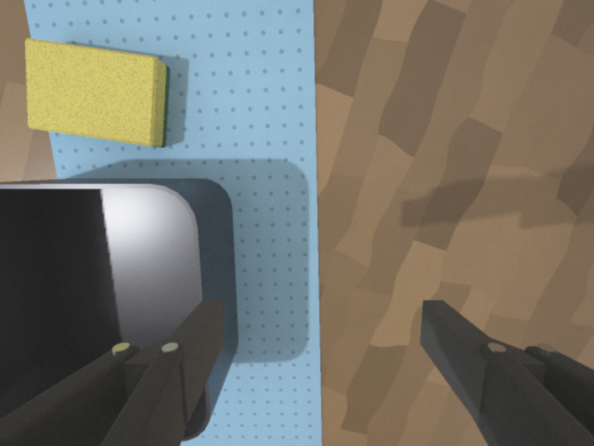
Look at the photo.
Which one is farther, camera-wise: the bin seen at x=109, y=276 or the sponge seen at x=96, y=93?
Out of the bin seen at x=109, y=276 and the sponge seen at x=96, y=93, the one further from the camera is the bin.
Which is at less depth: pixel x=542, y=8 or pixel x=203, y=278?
Of pixel x=542, y=8 and pixel x=203, y=278, the one in front from the camera's view is pixel x=203, y=278.
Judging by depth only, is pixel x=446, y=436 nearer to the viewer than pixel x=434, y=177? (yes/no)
no
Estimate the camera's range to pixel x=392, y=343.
Measured from the camera, pixel x=392, y=343 is 29.5 centimeters away.
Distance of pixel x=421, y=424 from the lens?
Pixel x=421, y=424 appears at a camera distance of 31.2 centimeters.
